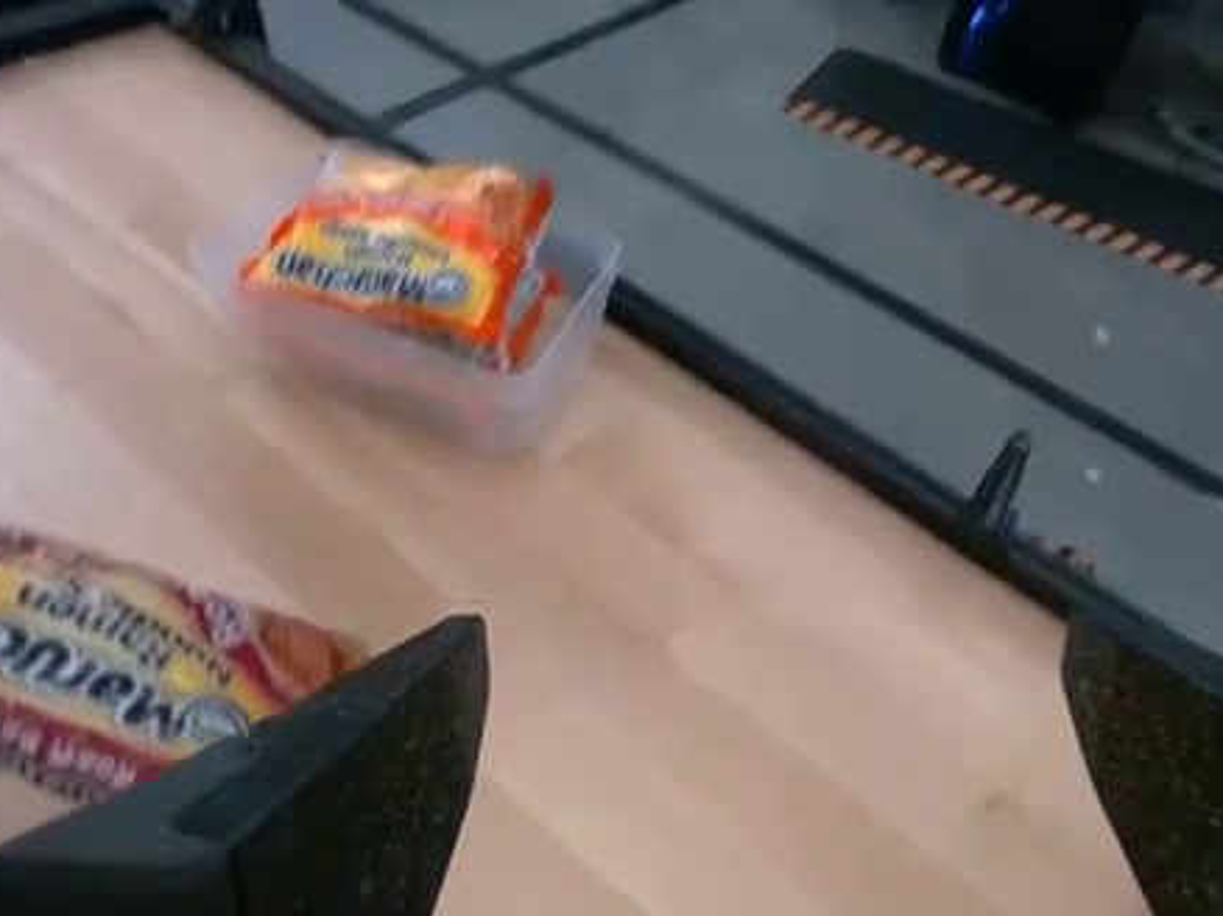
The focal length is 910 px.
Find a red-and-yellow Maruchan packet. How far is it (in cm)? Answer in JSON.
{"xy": [76, 666], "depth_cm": 22.0}
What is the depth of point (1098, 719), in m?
0.097
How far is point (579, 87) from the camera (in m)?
2.419
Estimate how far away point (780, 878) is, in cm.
35.8
